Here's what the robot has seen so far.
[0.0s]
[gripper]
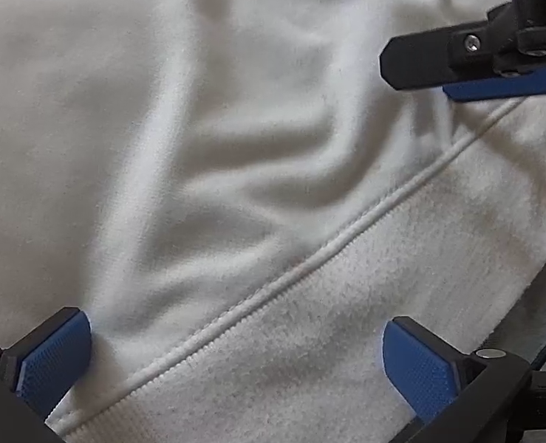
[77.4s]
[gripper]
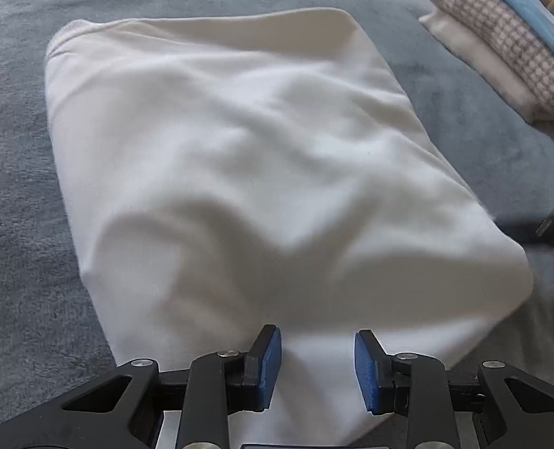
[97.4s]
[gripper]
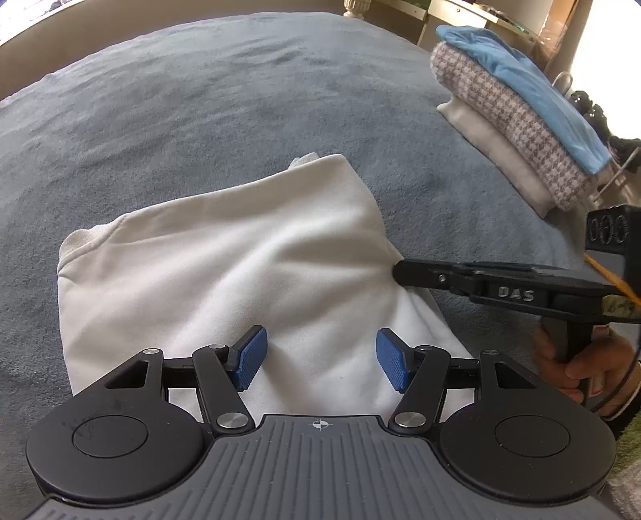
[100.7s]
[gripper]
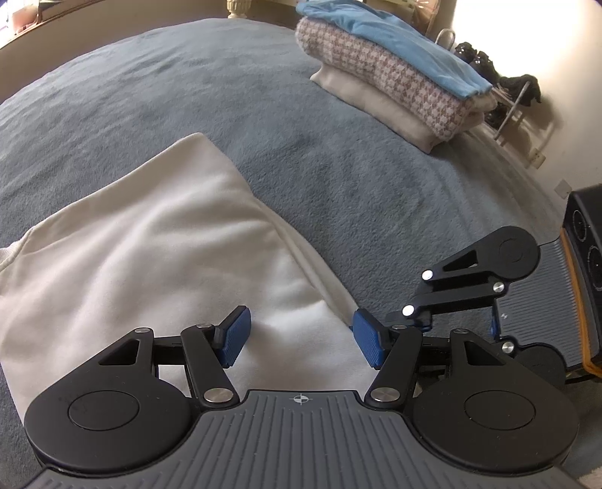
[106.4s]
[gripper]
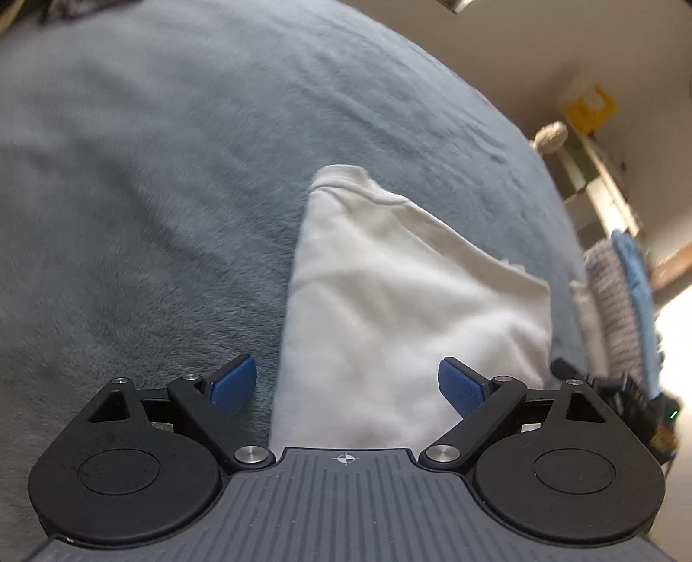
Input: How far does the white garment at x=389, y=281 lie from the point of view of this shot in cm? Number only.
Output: 18
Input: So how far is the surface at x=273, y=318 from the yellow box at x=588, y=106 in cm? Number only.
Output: 170
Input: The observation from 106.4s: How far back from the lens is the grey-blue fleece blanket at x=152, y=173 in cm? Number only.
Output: 16
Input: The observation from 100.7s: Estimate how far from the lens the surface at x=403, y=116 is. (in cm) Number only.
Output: 33
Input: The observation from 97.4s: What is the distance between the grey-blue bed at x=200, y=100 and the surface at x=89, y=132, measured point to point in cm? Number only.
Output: 16
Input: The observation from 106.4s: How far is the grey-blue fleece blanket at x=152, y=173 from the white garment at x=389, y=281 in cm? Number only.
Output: 16
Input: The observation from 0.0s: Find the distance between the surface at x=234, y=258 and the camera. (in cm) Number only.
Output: 16
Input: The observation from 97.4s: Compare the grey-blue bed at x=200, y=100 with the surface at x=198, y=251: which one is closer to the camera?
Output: surface at x=198, y=251
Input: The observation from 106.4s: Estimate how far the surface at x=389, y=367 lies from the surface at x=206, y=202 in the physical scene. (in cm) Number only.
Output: 14
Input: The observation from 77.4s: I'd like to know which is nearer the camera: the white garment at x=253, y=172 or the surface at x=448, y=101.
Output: white garment at x=253, y=172
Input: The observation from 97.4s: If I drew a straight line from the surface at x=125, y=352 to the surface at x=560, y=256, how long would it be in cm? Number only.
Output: 43
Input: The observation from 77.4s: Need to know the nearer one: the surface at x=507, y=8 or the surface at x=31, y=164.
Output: surface at x=31, y=164
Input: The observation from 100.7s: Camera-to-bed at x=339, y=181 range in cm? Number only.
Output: 27
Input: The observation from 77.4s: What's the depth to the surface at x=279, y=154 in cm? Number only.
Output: 19
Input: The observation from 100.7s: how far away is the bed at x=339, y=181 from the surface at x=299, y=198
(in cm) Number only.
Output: 5
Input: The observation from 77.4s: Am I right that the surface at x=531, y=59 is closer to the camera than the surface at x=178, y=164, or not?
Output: no
